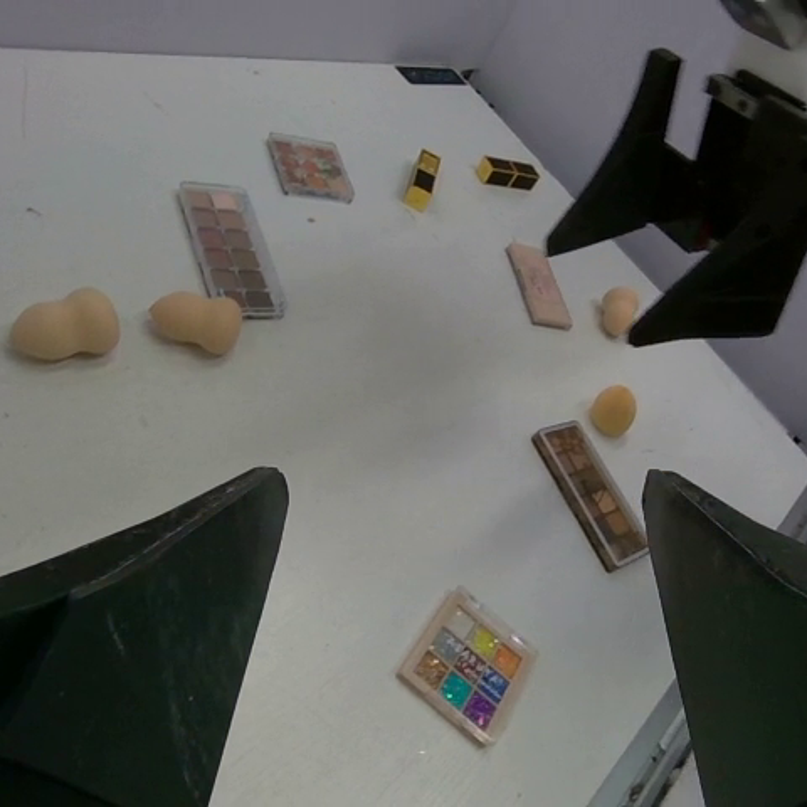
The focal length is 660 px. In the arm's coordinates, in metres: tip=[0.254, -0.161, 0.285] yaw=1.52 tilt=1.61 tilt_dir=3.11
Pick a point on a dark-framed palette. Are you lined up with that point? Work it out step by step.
Dark-framed palette: at (592, 493)
Spot straight below the gripper: (223, 757)
Gap right in the picture ≈ 0.240 m
Gap up in the picture ≈ 0.230 m
Picture right, in the arm's axes = (cos(yaw), sin(yaw)) = (cos(1.52), sin(1.52)) = (0.051, 0.999)
Picture up, in the arm's axes = (-sin(yaw), cos(yaw)) = (-0.999, 0.051)
Move = gap right · picture right + gap up · picture up = 0.240 · (0.051, 0.999) + 0.230 · (-0.999, 0.051) = (-0.218, 0.251) m
Goal = tip + move = (0.254, -0.161) + (-0.218, 0.251) = (0.036, 0.090) m
Distance to move = √((-0.218)² + 0.251²) = 0.332 m
Lined up (within 0.02 m)? 0.332 ≥ 0.02, so no
